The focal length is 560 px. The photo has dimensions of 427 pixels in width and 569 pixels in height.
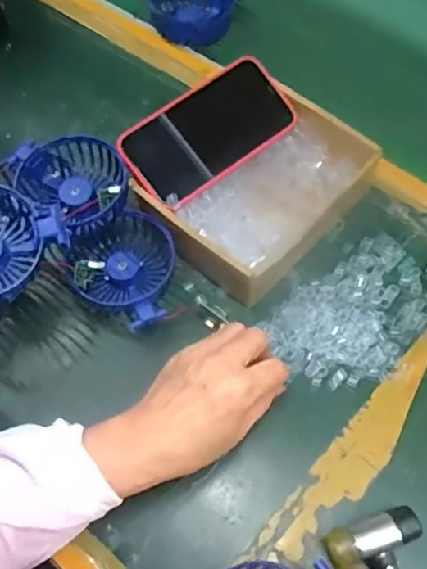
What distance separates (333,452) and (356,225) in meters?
0.198

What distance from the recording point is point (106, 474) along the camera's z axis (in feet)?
1.129

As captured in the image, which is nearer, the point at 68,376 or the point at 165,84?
the point at 68,376

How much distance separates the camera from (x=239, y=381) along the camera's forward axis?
0.356m

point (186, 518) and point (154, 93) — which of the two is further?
point (154, 93)

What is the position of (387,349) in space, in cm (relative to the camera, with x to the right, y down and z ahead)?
(13.6, 5.2, 44.3)

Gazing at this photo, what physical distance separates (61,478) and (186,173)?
26.8 cm

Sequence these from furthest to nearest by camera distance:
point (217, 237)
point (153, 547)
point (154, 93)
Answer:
point (154, 93) → point (217, 237) → point (153, 547)

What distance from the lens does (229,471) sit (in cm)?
40.8

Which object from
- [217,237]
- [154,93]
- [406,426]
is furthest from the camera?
[154,93]

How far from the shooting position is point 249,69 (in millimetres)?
504

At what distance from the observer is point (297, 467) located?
40.7 centimetres

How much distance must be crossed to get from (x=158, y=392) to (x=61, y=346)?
140 mm

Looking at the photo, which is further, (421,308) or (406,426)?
(421,308)

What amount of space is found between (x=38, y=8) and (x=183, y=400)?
1.666ft

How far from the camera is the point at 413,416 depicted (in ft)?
1.383

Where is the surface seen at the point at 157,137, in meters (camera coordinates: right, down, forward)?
(-0.048, -0.123, 0.485)

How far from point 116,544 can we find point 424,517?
0.700 ft

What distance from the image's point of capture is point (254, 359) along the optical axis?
38.9cm

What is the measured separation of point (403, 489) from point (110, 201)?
0.307 m

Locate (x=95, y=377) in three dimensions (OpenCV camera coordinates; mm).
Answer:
(-109, 86, 510)

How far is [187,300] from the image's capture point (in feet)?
1.553

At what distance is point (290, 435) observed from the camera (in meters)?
0.420
